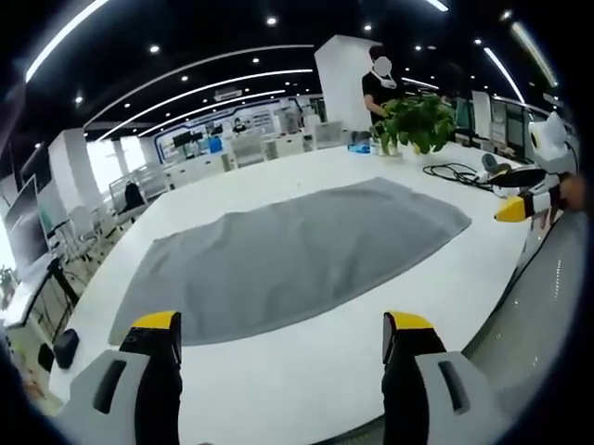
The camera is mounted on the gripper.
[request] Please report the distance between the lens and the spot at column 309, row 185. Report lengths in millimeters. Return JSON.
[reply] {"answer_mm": 607}
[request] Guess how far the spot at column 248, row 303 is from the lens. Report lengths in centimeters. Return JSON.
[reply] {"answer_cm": 25}
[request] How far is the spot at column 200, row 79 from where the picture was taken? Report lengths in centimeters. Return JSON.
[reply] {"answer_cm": 379}
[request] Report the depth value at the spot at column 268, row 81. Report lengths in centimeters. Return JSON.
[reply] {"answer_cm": 489}
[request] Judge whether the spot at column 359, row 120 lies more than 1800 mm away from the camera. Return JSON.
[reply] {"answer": true}
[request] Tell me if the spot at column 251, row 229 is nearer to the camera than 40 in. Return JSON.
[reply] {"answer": true}
